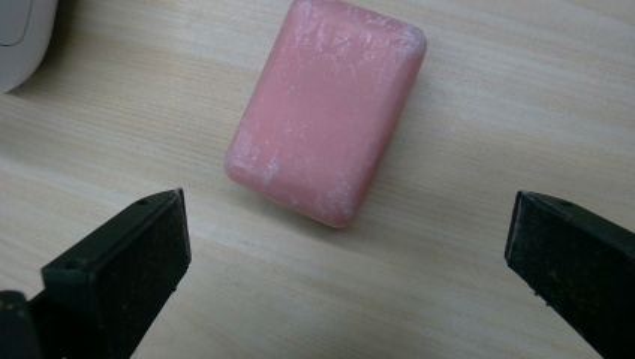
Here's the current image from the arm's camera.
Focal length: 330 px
Prompt: what's the real distance the point at (80, 135) to the point at (406, 80)
Answer in a sentence.
Response: Going straight from the point at (80, 135) to the point at (406, 80) covers 16.0 centimetres.

Prompt: Compute the depth of the point at (80, 135) in camera coordinates. Answer in a sentence.
Response: The point at (80, 135) has a depth from the camera of 16.4 centimetres.

Prompt: What's the camera's distance to the point at (15, 124)? Answer in a sentence.
Response: The distance from the camera to the point at (15, 124) comes out to 17.0 centimetres.

Prompt: Which is further off, the point at (441, 153) or the point at (331, 50)? Answer in a sentence.
Response: Between the point at (441, 153) and the point at (331, 50), the object deeper in the scene is the point at (441, 153).

Prompt: How far off is the point at (406, 80) from whoever took this picture? Answer in a sentence.
Response: The image puts the point at (406, 80) at a depth of 11.3 centimetres.

Prompt: Would you say the point at (300, 84) is behind the point at (39, 23), depth-wise, from the camera's view? (Y/N)
Response: N

